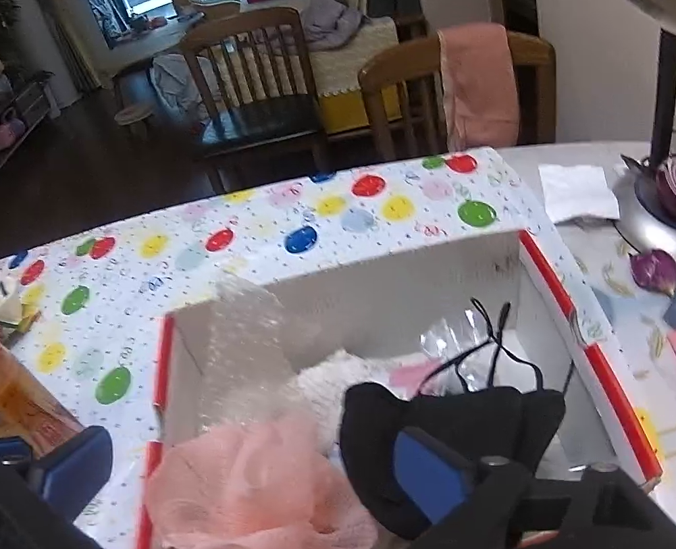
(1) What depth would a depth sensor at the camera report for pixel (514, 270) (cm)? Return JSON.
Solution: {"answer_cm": 38.2}
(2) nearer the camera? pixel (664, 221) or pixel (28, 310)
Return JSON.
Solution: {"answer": "pixel (664, 221)"}
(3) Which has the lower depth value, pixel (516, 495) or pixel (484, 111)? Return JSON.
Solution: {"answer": "pixel (516, 495)"}
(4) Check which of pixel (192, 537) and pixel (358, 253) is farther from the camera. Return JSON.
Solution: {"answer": "pixel (358, 253)"}
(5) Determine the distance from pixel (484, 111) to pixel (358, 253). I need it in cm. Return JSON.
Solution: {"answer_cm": 67.0}
